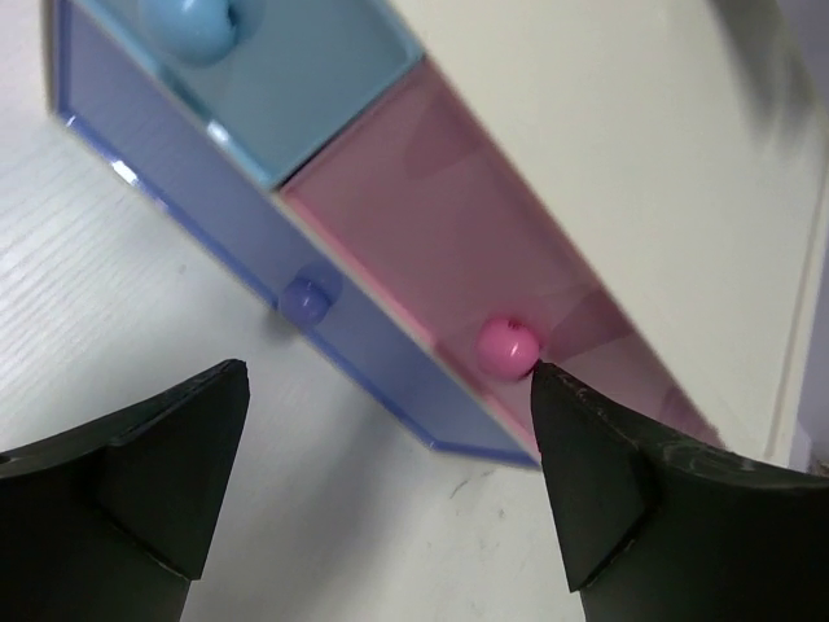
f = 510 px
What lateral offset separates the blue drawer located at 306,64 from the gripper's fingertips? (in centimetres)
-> Left by 1.4 centimetres.
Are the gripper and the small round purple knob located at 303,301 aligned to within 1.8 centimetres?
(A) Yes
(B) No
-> B
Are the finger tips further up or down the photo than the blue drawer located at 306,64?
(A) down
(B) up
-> A
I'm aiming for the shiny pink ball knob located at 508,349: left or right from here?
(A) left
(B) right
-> B
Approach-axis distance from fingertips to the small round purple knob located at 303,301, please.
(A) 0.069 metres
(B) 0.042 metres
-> B
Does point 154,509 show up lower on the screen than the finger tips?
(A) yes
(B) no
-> A
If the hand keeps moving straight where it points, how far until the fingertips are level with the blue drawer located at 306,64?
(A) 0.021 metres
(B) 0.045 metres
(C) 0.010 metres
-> A
